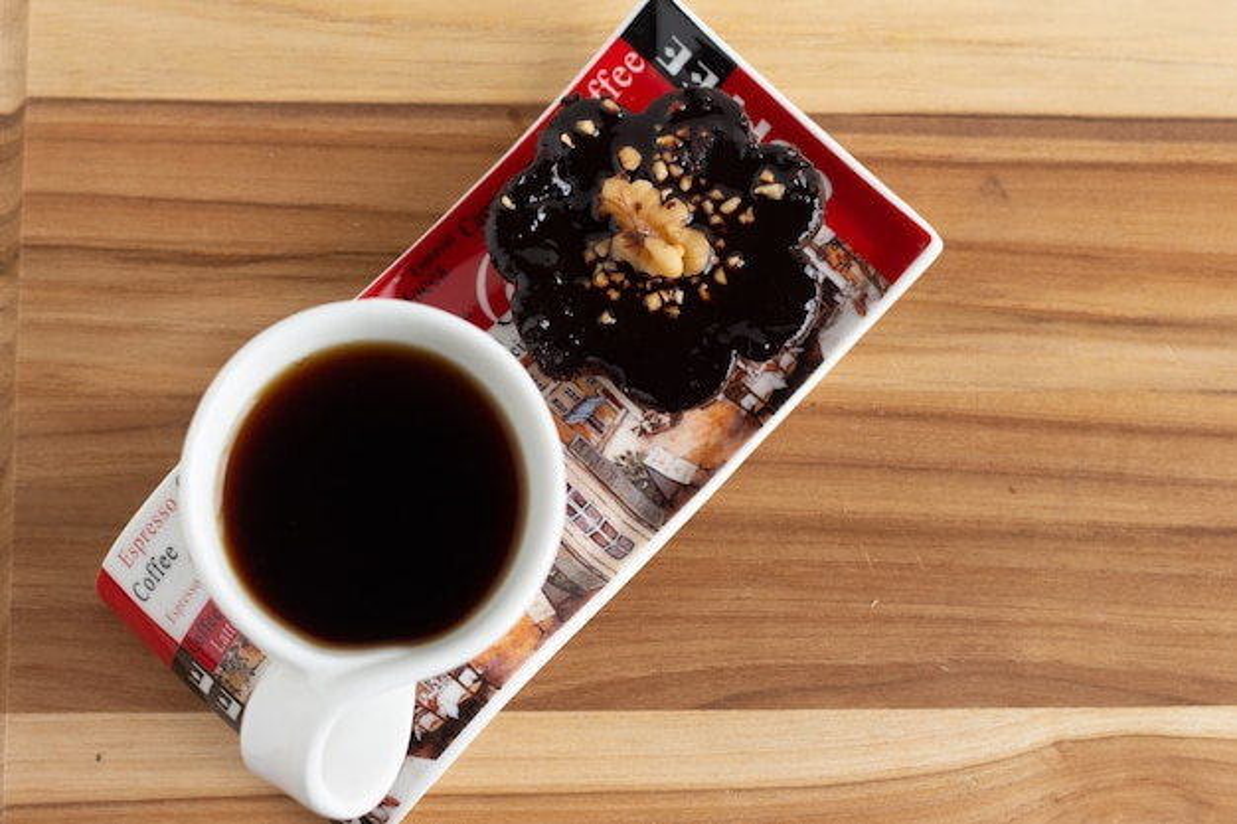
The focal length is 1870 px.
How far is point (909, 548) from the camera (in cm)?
49.1
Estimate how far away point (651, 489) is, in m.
0.464
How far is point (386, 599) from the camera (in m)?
0.432
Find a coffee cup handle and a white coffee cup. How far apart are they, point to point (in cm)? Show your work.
Coffee cup handle: at (327, 740), depth ≈ 40.8 cm
White coffee cup: at (368, 686), depth ≈ 40.2 cm
Difference in the image plane ≈ 1.6 cm
Depth difference = 40.8 − 40.2 = 0.6 cm
Total distance = √(difference in the image plane² + depth difference²) = √(1.6² + 0.6²) = 1.7 cm
